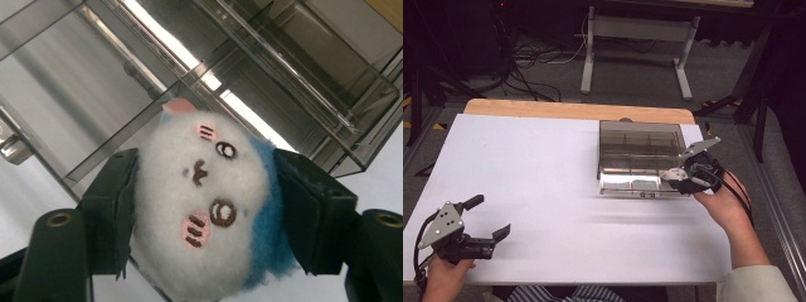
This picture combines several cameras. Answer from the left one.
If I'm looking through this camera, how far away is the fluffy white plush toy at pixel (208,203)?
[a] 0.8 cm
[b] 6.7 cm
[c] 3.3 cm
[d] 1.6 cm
b
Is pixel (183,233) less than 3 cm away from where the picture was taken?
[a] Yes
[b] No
b
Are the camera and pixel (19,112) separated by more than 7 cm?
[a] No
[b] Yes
b
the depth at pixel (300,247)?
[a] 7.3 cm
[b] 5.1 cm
a
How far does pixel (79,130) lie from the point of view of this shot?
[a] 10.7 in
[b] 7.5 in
b
